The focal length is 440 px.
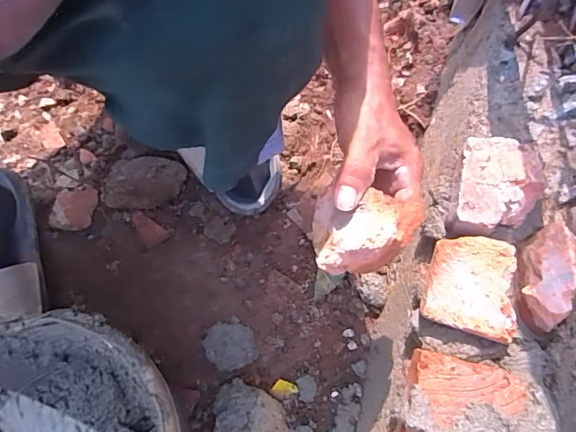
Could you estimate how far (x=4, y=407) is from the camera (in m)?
0.281

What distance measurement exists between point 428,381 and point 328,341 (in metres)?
0.208

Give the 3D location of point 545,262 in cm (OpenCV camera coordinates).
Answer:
(22.4, 4.1, 37.0)

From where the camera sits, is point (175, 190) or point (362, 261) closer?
point (362, 261)

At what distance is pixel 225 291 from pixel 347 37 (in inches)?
14.04

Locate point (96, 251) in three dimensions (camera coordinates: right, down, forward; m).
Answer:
(-0.263, 0.051, 0.608)

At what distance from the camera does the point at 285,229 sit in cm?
59.4

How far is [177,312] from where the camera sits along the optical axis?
575 mm

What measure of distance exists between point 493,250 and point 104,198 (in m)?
0.499

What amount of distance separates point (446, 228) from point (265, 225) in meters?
0.255

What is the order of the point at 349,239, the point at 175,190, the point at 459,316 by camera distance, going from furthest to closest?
the point at 175,190
the point at 459,316
the point at 349,239

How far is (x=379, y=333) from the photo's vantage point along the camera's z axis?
1.712 feet

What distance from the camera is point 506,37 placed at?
49.2 cm

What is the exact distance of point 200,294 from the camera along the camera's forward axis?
1.895 feet

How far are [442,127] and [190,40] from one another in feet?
1.309

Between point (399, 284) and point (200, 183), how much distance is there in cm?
29.6

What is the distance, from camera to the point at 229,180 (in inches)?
11.88

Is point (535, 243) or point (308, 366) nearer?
point (535, 243)

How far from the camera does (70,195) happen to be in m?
0.642

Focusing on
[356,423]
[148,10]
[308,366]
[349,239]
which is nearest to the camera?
[148,10]

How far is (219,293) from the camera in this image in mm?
578

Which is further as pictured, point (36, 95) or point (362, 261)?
point (36, 95)

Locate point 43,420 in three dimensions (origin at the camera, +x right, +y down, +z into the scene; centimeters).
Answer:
(-16.0, 13.6, 28.1)
